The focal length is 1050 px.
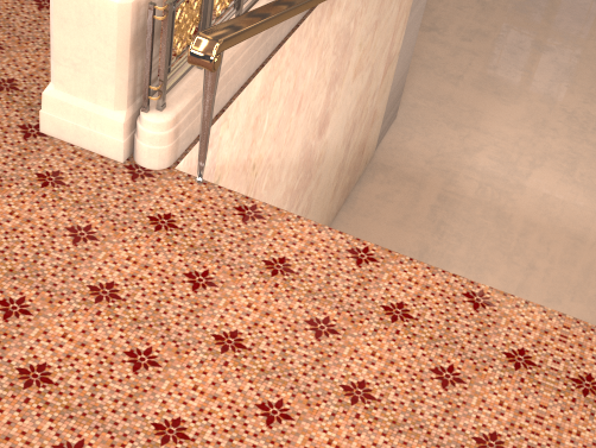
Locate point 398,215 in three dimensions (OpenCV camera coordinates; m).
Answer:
(0.97, -0.07, 10.13)

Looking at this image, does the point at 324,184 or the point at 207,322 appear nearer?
the point at 207,322

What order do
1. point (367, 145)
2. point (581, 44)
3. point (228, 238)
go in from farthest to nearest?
1. point (581, 44)
2. point (367, 145)
3. point (228, 238)

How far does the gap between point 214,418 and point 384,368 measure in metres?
0.77

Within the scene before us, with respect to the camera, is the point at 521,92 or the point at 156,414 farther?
the point at 521,92

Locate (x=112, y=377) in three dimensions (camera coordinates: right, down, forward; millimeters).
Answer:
(-716, 590, 4015)

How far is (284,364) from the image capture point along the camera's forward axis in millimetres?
4212

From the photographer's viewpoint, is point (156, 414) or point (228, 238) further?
point (228, 238)

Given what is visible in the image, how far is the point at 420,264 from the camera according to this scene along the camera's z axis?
15.9ft

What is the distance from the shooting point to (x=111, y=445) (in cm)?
376

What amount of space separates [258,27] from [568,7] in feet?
33.7

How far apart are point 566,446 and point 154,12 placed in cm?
253

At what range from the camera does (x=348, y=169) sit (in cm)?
970

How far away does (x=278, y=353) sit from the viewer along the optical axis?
14.0ft

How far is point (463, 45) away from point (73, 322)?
31.4ft

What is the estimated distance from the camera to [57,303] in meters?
4.28

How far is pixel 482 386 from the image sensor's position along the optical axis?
429cm

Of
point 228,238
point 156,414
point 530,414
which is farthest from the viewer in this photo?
point 228,238

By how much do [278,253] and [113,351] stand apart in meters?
0.96

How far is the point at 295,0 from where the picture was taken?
5539 millimetres

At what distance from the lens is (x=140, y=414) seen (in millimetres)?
3892

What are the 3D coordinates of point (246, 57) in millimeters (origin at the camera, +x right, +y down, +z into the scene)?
(-269, -864, 5699)

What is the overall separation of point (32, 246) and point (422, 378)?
5.72ft
